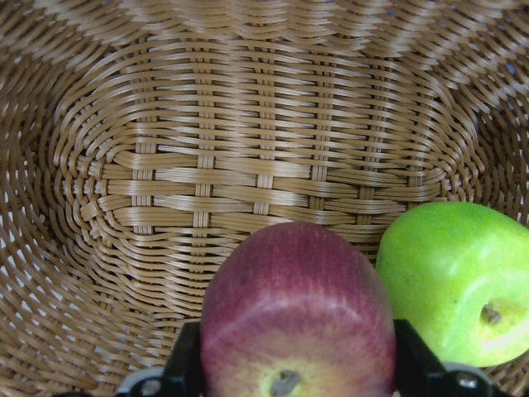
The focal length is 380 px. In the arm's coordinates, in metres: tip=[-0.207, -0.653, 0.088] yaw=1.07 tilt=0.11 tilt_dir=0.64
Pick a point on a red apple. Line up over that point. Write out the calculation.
Red apple: pixel (298, 322)
Spot straight below the gripper: (294, 336)
Error right in the picture: about -0.003 m
Error up in the picture: about 0.022 m
Picture right, in the arm's axes = (cos(yaw), sin(yaw)) = (cos(1.07), sin(1.07)) = (0.480, 0.877)
Picture up, in the arm's axes = (-sin(yaw), cos(yaw)) = (-0.877, 0.480)
Move = error right * picture right + error up * picture up = -0.003 * (0.480, 0.877) + 0.022 * (-0.877, 0.480) = (-0.021, 0.008) m
Target = tip + move = (-0.207, -0.653) + (-0.021, 0.008) = (-0.228, -0.645) m
Distance to move = sqrt((-0.021)^2 + 0.008^2) = 0.022 m
Lined up before moving (within 0.02 m)? 0.022 >= 0.02, so no
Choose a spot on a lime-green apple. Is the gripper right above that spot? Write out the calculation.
Lime-green apple: pixel (452, 260)
Spot straight below the gripper: (294, 336)
Error right in the picture: about 0.075 m
Error up in the picture: about 0.025 m
Picture right, in the arm's axes = (cos(yaw), sin(yaw)) = (cos(1.07), sin(1.07)) = (0.480, 0.877)
Picture up, in the arm's axes = (-sin(yaw), cos(yaw)) = (-0.877, 0.480)
Move = error right * picture right + error up * picture up = 0.075 * (0.480, 0.877) + 0.025 * (-0.877, 0.480) = (0.014, 0.078) m
Target = tip + move = (-0.207, -0.653) + (0.014, 0.078) = (-0.193, -0.575) m
Distance to move = sqrt(0.014^2 + 0.078^2) = 0.079 m
Lined up (within 0.02 m)? 0.079 >= 0.02, so no
